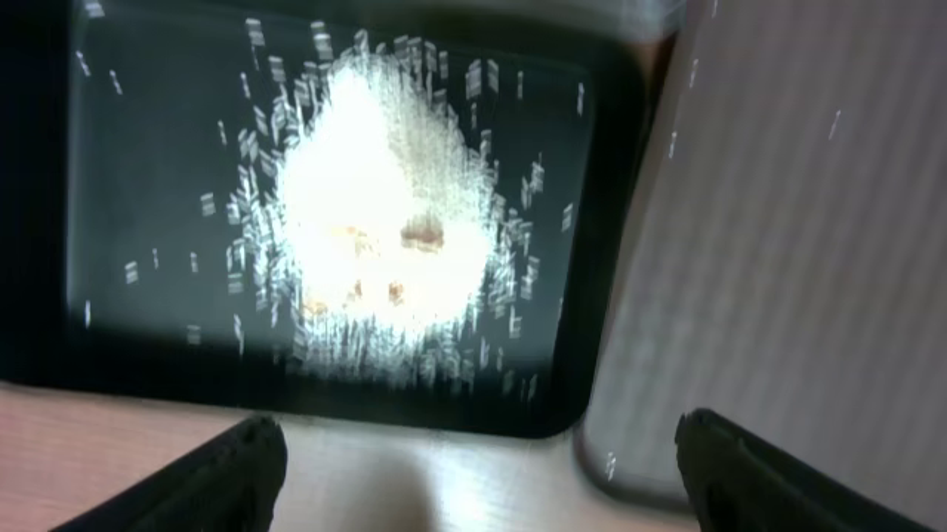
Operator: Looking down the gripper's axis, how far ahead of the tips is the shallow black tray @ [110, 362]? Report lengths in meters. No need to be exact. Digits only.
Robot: 0.11
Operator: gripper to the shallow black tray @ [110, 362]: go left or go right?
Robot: left
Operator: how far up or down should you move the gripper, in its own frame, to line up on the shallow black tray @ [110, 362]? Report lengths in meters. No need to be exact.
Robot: down: 0.07
